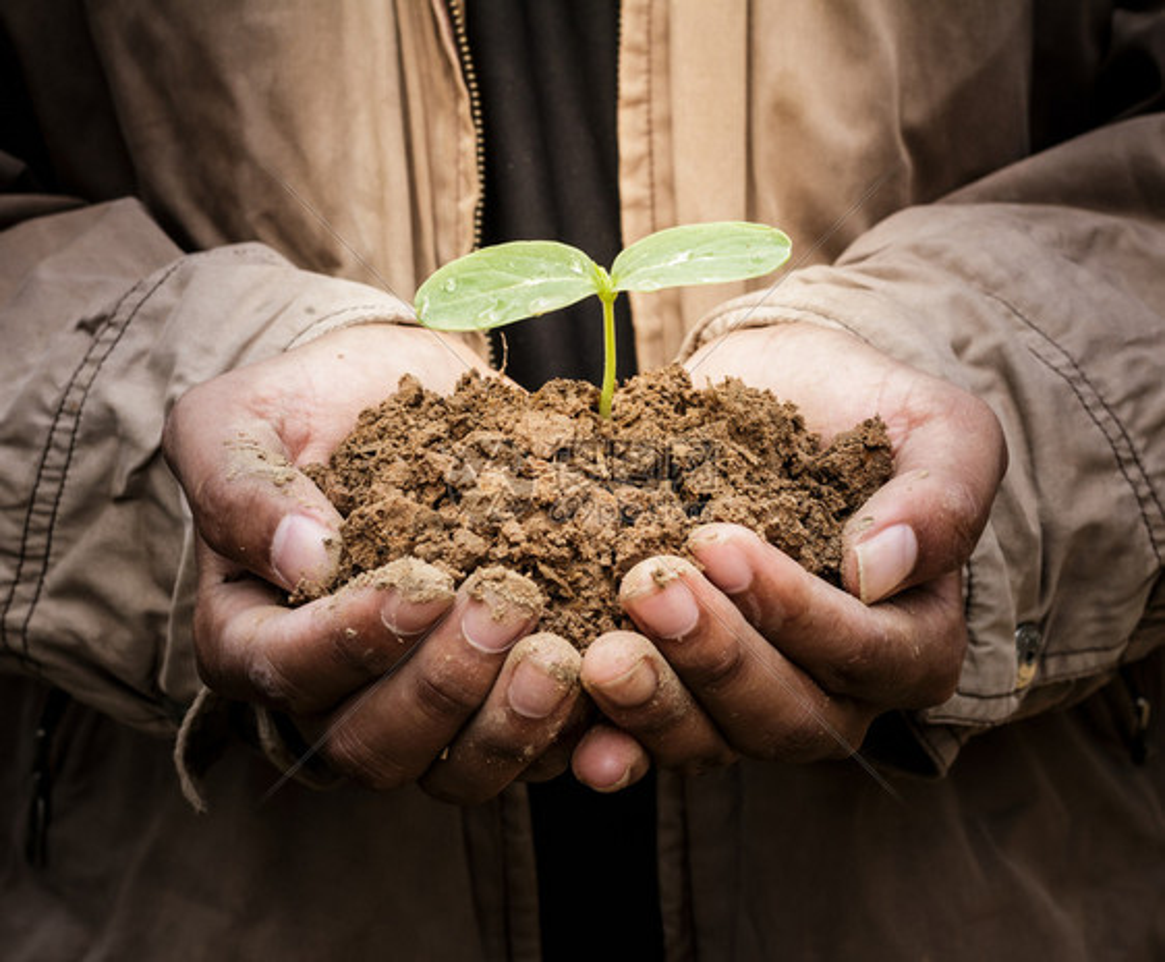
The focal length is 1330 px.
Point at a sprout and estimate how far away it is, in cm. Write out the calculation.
Location: (579, 276)
Endpoints: (417, 305), (786, 247)
Apparent span = sqrt((786 - 417)^2 + (305 - 247)^2) = 374 px
Physical span ≈ 9.2 cm
Distance = focal length * physical span / apparent span = 1330 * 9.2 / 374 = 32.7 cm
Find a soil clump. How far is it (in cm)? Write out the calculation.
Location: (589, 482)
Endpoints: (324, 490), (888, 473)
Apparent span = sqrt((888 - 324)^2 + (490 - 473)^2) = 564 px
Physical span ≈ 13.2 cm
Distance = focal length * physical span / apparent span = 1330 * 13.2 / 564 = 31.1 cm
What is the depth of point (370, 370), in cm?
36.2
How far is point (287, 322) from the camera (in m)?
0.377
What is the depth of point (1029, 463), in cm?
37.1
